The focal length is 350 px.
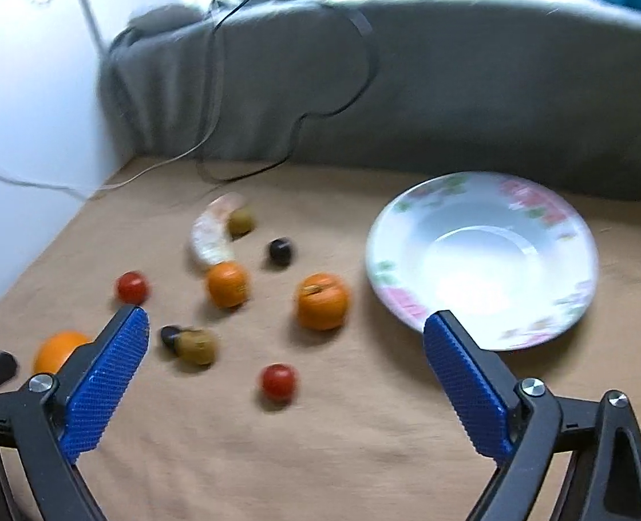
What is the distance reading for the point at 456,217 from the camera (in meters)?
0.293

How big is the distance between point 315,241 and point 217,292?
102 millimetres

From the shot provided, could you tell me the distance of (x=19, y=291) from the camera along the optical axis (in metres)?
0.326

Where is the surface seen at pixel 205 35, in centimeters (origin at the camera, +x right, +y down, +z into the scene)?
(-12.5, -24.9, 32.0)

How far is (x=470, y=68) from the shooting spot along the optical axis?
26.0cm

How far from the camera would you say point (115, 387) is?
81mm

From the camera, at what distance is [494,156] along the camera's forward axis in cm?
31.4

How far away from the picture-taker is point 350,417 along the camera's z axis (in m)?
0.205

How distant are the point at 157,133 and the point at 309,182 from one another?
258mm

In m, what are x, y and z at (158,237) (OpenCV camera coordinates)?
(-0.179, -0.023, 0.363)

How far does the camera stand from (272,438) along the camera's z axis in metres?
0.202

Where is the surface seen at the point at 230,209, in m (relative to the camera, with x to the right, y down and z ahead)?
(-0.093, -0.052, 0.356)

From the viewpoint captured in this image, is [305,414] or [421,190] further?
[421,190]

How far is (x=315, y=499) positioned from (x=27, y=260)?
450 mm

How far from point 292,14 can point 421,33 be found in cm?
12.5

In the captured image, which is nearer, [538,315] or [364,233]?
[538,315]

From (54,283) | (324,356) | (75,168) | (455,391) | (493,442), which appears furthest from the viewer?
(75,168)

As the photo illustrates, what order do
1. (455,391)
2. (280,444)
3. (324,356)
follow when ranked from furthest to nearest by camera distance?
(324,356), (280,444), (455,391)

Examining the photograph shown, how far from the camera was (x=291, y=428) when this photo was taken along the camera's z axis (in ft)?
0.675

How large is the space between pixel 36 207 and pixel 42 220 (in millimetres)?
20

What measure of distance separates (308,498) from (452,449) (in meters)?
0.086

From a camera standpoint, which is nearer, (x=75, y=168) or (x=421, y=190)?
(x=421, y=190)

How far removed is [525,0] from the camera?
0.197 metres
